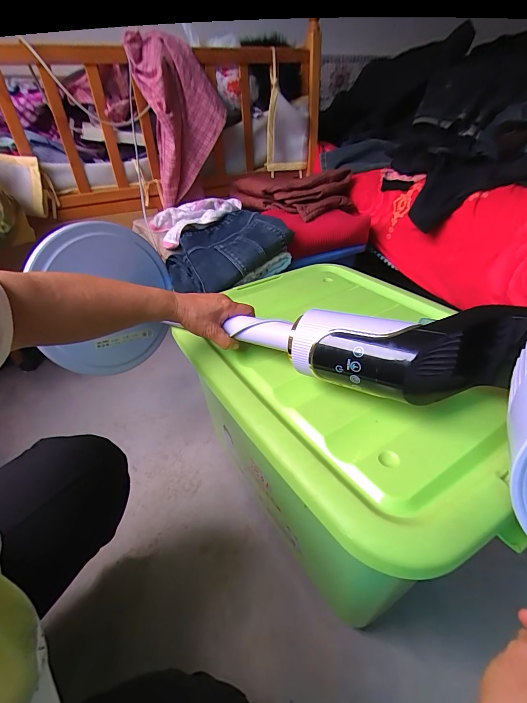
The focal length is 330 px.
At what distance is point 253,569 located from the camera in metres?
0.65

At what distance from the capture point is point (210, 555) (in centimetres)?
66.1

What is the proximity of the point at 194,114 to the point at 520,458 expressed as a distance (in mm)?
1004

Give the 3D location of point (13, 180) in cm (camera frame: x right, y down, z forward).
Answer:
(-62.4, -42.7, 83.3)

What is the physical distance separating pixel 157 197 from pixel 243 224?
342 mm

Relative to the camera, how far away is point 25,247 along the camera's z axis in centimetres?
82.1

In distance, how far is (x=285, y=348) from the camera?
1.502 feet

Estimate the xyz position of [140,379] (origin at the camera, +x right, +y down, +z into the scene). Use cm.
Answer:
(-39.1, 9.0, 106.5)

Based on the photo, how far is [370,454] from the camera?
1.236 feet

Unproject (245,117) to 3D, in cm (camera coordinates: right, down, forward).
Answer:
(-5.2, -69.8, 99.5)

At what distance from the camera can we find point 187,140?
0.91 m

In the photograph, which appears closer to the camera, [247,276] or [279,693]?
[279,693]

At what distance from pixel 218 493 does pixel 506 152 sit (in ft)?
4.29

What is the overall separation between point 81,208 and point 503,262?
1084mm

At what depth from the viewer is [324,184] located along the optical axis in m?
0.97

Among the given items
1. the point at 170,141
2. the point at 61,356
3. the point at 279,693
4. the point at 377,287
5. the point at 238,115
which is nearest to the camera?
the point at 279,693

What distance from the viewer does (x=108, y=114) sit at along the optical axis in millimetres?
873

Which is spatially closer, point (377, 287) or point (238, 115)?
point (377, 287)

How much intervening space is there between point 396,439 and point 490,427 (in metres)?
0.12

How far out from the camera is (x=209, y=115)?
0.89 meters

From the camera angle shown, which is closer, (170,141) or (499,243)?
(499,243)

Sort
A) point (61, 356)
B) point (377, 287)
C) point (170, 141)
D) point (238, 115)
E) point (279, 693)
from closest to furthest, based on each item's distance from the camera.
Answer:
point (279, 693) < point (61, 356) < point (377, 287) < point (170, 141) < point (238, 115)

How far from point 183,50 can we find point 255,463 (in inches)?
38.14
